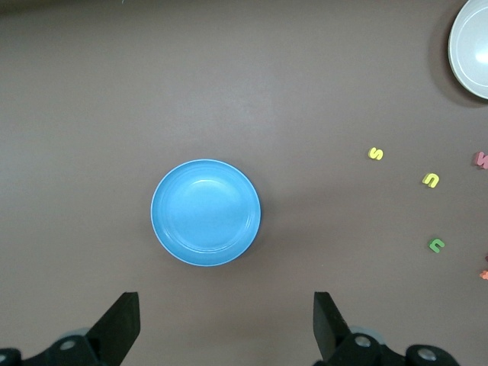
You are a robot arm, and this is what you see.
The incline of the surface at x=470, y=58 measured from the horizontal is 4°.
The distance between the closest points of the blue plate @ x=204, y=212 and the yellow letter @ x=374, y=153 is 21.9 cm.
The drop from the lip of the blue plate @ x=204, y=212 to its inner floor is 1.4 cm.
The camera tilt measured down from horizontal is 84°.
